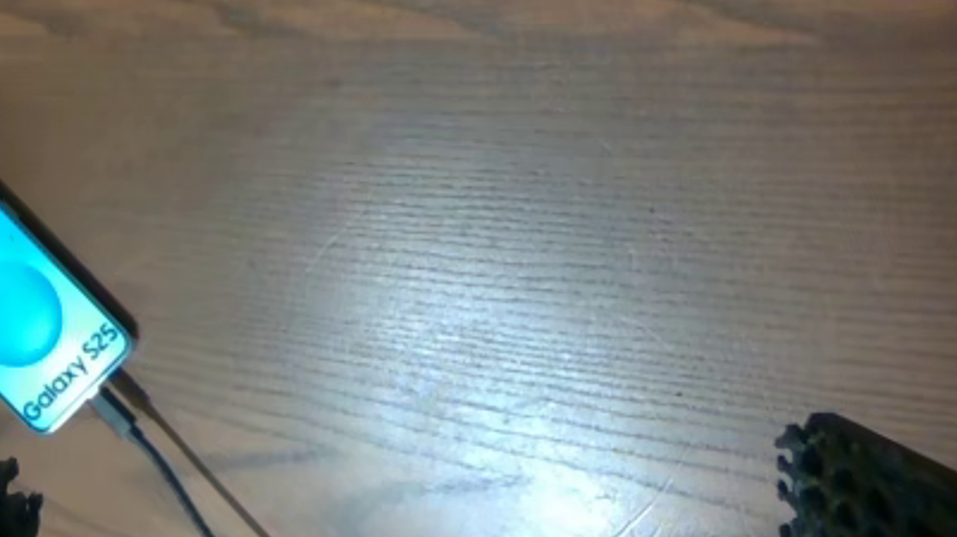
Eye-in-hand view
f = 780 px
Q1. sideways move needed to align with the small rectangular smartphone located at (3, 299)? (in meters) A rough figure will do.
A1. 0.17 to the left

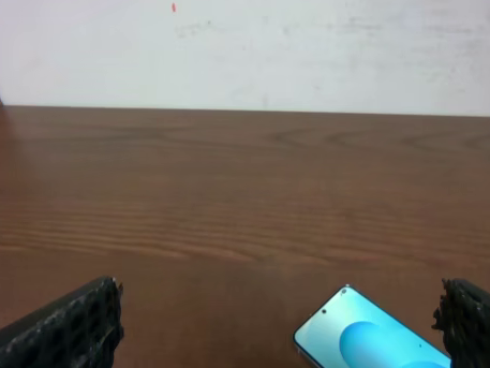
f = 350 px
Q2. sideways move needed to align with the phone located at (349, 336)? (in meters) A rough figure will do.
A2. 0.05 to the right

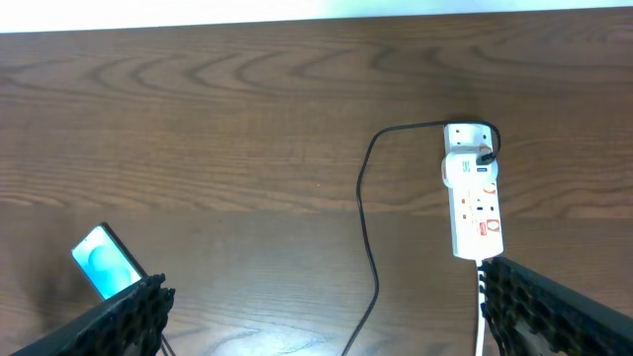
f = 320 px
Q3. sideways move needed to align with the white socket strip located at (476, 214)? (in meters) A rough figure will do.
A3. 0.23 to the right

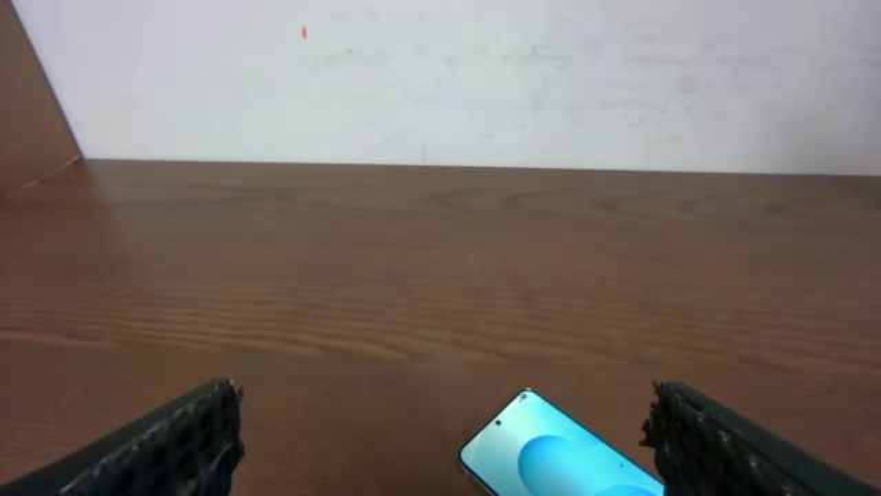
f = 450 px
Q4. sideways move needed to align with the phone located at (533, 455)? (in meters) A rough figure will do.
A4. 0.05 to the right

